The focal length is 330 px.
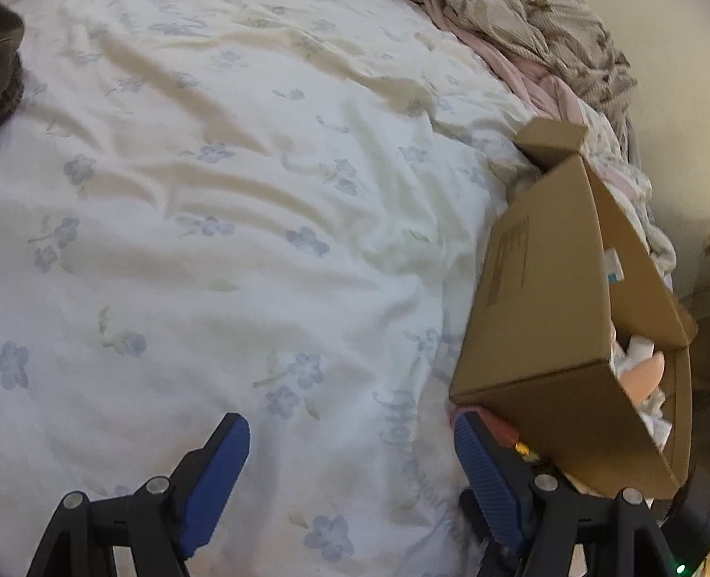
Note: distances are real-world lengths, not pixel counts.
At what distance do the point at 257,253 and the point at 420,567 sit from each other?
0.190 m

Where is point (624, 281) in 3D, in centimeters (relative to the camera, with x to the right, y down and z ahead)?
(26.7, -1.7, 24.6)

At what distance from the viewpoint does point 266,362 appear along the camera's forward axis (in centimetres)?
14.0

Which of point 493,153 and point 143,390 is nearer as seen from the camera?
point 143,390

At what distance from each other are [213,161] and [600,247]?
219mm

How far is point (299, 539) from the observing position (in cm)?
11.3

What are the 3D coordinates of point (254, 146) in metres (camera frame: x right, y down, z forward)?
(-0.063, -0.092, 0.190)

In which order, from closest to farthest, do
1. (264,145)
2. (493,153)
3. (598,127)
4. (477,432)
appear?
(477,432)
(264,145)
(493,153)
(598,127)

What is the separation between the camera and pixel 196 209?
0.512 feet

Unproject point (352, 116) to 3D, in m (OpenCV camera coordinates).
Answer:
(-0.002, -0.141, 0.242)

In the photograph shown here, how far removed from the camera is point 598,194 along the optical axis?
0.209m

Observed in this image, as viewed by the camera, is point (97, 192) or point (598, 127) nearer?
point (97, 192)

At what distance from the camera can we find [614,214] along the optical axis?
0.691 ft

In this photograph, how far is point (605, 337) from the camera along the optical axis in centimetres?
10.7

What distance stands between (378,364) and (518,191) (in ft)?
0.797

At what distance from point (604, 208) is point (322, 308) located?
24.6 centimetres

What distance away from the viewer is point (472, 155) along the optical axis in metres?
0.284

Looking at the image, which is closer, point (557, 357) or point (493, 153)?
point (557, 357)

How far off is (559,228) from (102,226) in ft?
0.852

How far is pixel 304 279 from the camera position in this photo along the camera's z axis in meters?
0.165

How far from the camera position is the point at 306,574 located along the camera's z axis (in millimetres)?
105

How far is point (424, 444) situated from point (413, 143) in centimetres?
22.8

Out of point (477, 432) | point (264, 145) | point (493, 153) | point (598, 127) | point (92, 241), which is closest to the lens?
point (477, 432)
